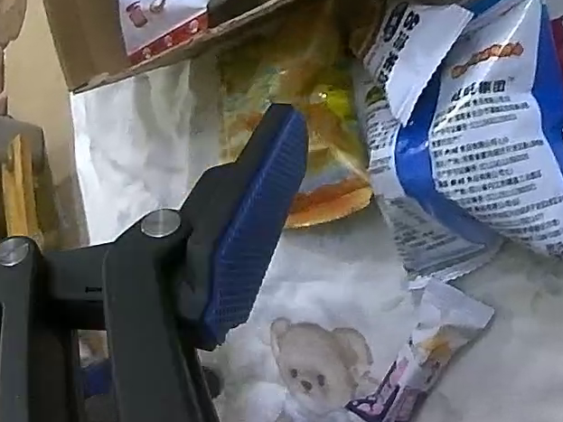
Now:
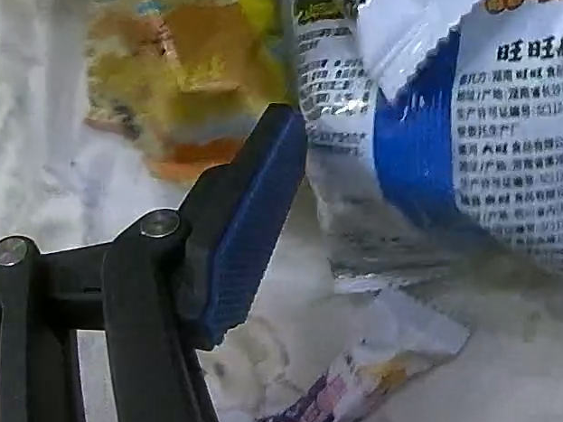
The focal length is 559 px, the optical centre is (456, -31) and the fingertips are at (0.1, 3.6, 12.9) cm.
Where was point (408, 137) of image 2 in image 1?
[412, 154]
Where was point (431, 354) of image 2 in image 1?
[465, 328]
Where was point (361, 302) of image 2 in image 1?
[418, 296]
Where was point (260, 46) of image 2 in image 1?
[341, 124]
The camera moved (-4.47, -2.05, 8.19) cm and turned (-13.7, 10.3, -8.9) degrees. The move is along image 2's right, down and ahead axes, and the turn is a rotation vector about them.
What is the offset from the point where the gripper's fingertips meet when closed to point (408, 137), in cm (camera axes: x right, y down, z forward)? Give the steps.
Match in image 1: (412, 154)
Lens distortion: small
Without the rotation = (412, 154) rotated by (13.7, -10.3, 8.9) degrees = (295, 1)
Disparity in y = 1 − 137 = -136 px
Pixels from centre = 1 − (-31) = 32 px
Depth = (focal length × move down − pixels from centre × move ahead) ÷ disparity = (559 × (-2.05) − 32 × 8.19) ÷ (-136) = (-1145.95 − 262.08) ÷ (-136) = -1408.03 ÷ (-136) = 10.4 cm
Right of the camera ≈ -0.9 cm
Down from the camera ≈ 3.3 cm
From the fingertips = (right, down, depth) − fingertips = (-0.9, 3.3, 10.4) − (0.1, 3.6, 12.9) = (-1.0, -0.3, -2.5) cm
Is that point where the fingertips would close? maybe
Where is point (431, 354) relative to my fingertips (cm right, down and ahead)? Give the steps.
Match in image 1: (465, 328)
Lens distortion: large, but it mostly cancels out here
Without the rotation = (465, 328) rotated by (13.7, -10.3, 8.9) degrees = (327, 157)
Disparity in y = 157 − 354 = -197 px
Pixels from centre = 157 − (-31) = 188 px
Depth = (focal length × move down − pixels from centre × move ahead) ÷ disparity = (559 × (-2.05) − 188 × 8.19) ÷ (-197) = (-1145.95 − 1539.72) ÷ (-197) = -2685.67 ÷ (-197) = 13.6 cm
Right of the camera ≈ -0.8 cm
Down from the camera ≈ 11.4 cm
From the fingertips = (right, down, depth) − fingertips = (-0.8, 11.4, 13.6) − (0.1, 3.6, 12.9) = (-0.9, 7.8, 0.7) cm
Is that point where the fingertips would close? no
